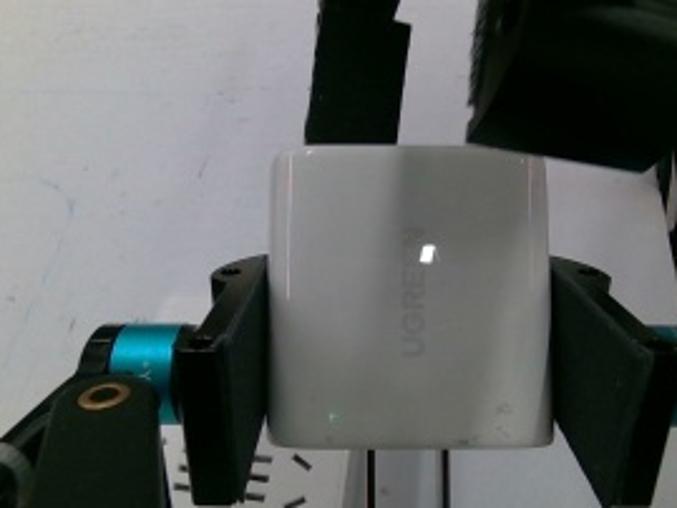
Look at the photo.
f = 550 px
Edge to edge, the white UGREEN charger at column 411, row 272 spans 4 centimeters.
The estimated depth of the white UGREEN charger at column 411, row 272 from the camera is 8 centimeters.
